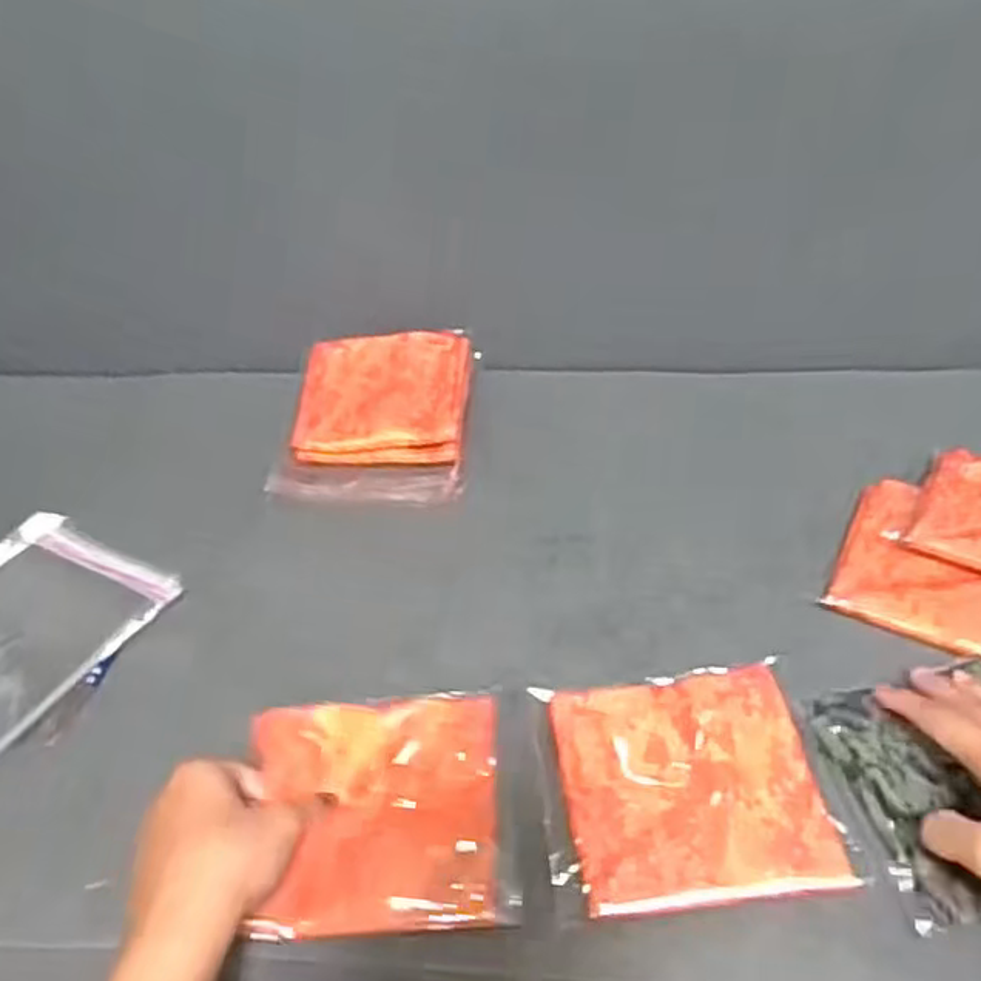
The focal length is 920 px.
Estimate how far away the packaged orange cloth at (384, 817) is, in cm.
46.1
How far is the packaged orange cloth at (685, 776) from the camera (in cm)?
46.2
